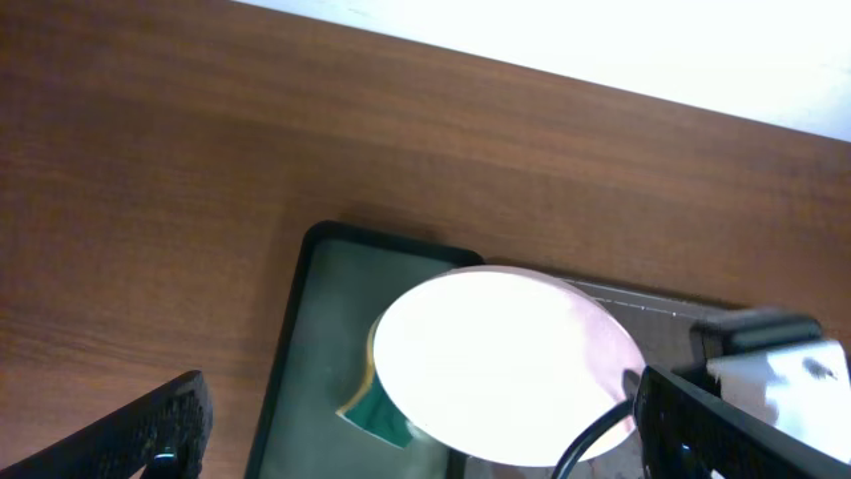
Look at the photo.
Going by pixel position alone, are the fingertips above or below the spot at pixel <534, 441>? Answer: above
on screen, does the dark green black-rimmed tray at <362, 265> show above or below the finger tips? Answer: above
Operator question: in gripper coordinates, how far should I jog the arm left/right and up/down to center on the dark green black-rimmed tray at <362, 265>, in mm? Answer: 67 to the left, 149 down
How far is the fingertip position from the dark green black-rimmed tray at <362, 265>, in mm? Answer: 361
